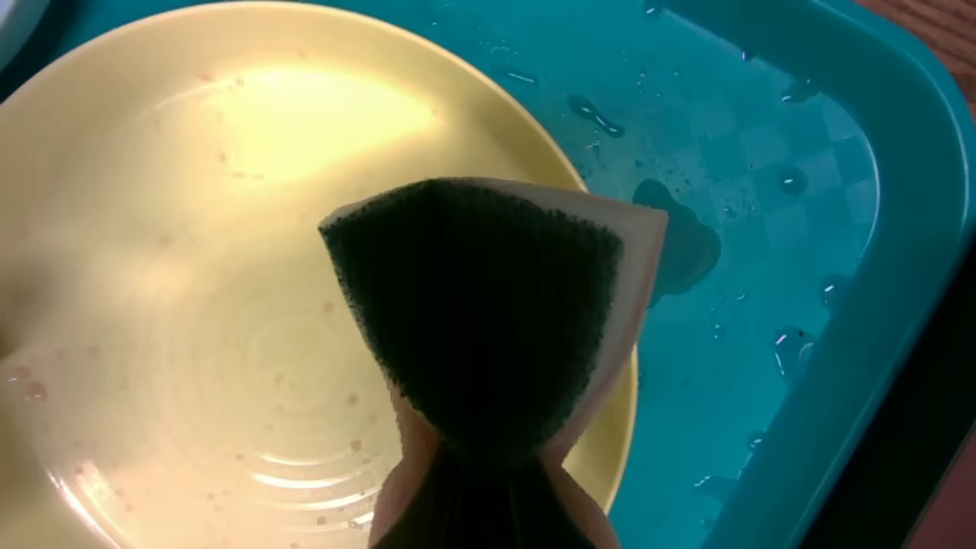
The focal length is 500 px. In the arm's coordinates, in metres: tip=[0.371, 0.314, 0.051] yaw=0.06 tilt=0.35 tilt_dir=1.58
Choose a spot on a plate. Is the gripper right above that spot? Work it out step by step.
Plate: at (238, 115)
Spot straight below the gripper: (480, 377)
Offset right in the picture ≈ -0.069 m
Offset up in the picture ≈ 0.075 m
Picture right, in the arm's axes = (cos(yaw), sin(yaw)) = (cos(0.06), sin(0.06)) = (0.998, 0.060)
Picture up, in the arm's axes = (-sin(yaw), cos(yaw)) = (-0.060, 0.998)
Move = offset right × picture right + offset up × picture up = -0.069 × (0.998, 0.060) + 0.075 × (-0.060, 0.998) = (-0.073, 0.071) m
Target = tip + move = (0.371, 0.314) + (-0.073, 0.071) = (0.298, 0.385) m
Length of the move = √((-0.073)² + 0.071²) = 0.102 m
Lined up (within 0.02 m)? 0.102 ≥ 0.02, so no
